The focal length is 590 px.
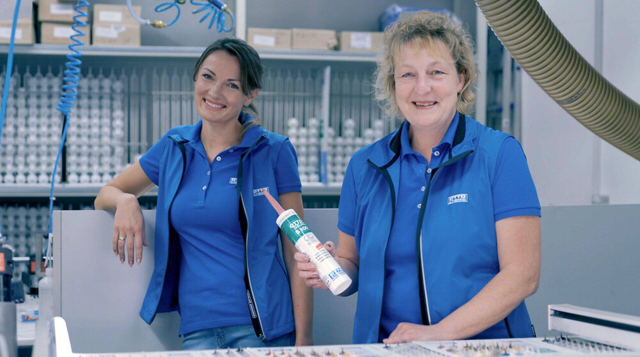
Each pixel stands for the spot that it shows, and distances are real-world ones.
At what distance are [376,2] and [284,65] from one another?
2.64ft

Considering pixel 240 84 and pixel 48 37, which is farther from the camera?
pixel 48 37

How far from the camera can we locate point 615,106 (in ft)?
5.40

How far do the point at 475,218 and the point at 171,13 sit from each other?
2.82 m

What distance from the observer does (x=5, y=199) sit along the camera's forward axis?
3.12 meters

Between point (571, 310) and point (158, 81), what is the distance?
9.21 ft

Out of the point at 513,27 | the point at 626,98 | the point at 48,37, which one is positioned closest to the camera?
the point at 513,27

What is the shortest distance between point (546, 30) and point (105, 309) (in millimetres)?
1350

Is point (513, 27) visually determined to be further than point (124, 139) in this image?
No

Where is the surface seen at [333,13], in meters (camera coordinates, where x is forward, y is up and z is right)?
(3.64, 1.02, 0.08)

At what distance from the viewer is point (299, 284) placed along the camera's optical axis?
150 centimetres

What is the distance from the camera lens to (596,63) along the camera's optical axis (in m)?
2.76

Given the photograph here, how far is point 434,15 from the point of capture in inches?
49.6

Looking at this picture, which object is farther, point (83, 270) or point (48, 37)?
point (48, 37)

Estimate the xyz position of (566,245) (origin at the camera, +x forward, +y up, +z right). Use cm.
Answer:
(185, -21, 77)

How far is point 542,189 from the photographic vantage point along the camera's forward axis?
3.23m

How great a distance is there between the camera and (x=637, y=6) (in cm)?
254

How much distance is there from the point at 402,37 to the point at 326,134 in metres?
2.00

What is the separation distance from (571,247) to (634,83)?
1.11 meters

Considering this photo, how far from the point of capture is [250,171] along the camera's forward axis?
149 cm

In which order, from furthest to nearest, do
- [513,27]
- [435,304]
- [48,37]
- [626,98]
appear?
1. [48,37]
2. [626,98]
3. [513,27]
4. [435,304]

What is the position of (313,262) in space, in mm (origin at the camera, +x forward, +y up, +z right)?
(1061, -151, -12)

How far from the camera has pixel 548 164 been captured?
3.17 meters
